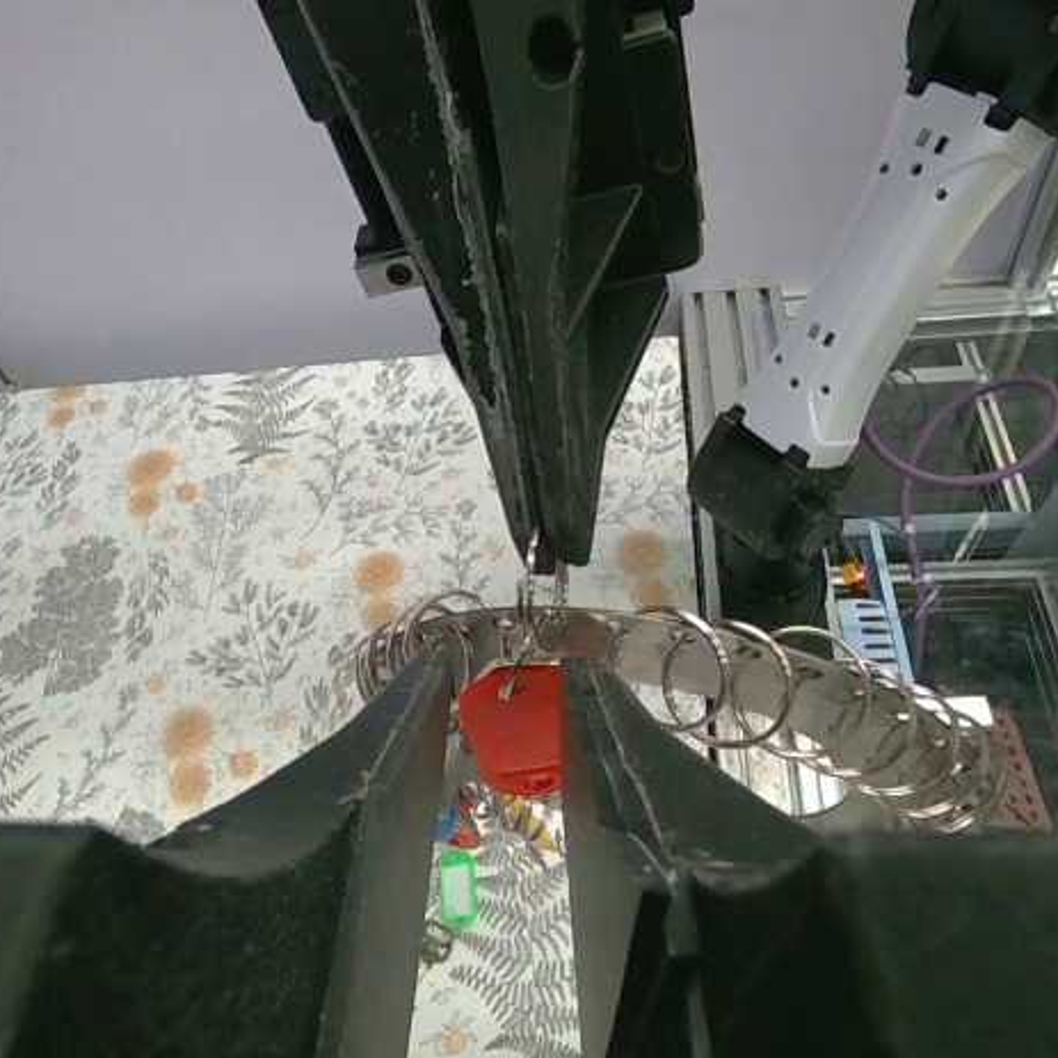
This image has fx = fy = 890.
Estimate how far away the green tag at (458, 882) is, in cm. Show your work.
Physical span ≈ 4.7 cm
Edges: (458, 851), (458, 931)
Span in pixels = 931 − 851 = 80 px
Depth = focal length × physical span ÷ span in pixels = 890 × 4.7 ÷ 80 = 52.3 cm
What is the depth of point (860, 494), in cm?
69.6
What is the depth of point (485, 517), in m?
0.711
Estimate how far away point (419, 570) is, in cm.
69.0
